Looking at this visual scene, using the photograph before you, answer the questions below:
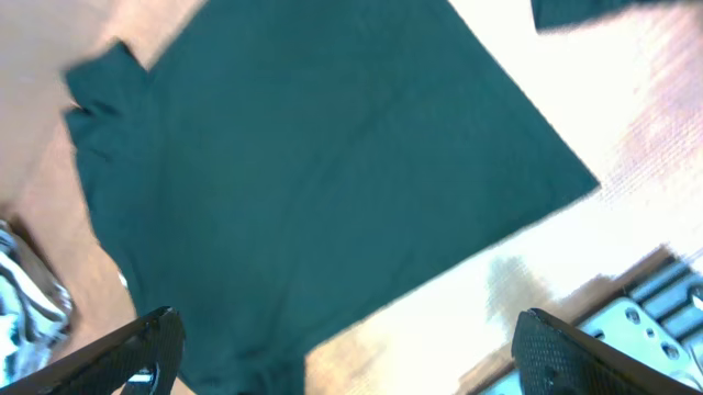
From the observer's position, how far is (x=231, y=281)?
502 mm

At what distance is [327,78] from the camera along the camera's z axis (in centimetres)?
42.6

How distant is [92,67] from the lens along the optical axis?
581 mm

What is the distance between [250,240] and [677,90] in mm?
477

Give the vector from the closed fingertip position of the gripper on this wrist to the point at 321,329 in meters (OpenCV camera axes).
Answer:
(-0.034, 0.135, 0.357)

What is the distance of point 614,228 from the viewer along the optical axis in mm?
327

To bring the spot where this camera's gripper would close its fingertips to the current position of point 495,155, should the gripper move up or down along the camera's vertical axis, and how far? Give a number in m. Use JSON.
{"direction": "up", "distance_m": 0.077}

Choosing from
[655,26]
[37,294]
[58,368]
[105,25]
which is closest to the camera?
[58,368]

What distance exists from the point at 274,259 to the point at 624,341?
382 millimetres

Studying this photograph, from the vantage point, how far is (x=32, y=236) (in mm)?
681

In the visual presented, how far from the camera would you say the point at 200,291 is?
20.66 inches

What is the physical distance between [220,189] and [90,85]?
31.8cm

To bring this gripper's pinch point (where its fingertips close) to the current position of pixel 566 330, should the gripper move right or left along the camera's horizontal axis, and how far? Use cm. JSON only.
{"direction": "right", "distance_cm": 4.7}

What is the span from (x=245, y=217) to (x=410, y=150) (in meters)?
0.240

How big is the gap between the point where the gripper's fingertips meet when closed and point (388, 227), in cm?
31.8

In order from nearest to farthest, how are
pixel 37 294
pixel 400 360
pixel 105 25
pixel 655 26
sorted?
pixel 655 26, pixel 400 360, pixel 105 25, pixel 37 294

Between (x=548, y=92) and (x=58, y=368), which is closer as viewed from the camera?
(x=58, y=368)

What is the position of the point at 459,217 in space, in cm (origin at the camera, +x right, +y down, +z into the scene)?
(11.8, 2.3, 37.9)

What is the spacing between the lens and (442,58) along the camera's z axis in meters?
0.375

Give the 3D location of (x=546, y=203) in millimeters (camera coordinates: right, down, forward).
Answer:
(193, 7, 346)

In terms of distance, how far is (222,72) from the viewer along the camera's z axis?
48.4 cm

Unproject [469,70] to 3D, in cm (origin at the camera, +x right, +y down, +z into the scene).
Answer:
(12.5, -12.9, 36.5)

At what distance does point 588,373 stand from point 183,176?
0.542m

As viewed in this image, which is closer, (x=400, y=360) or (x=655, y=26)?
(x=655, y=26)

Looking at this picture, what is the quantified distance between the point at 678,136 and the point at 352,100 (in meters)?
0.308

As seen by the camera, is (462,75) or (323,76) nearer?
(462,75)

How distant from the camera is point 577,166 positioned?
334 millimetres
